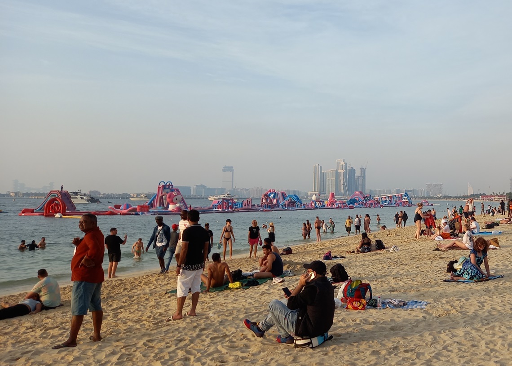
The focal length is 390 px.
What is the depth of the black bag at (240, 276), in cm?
784.4
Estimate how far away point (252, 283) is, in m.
7.387
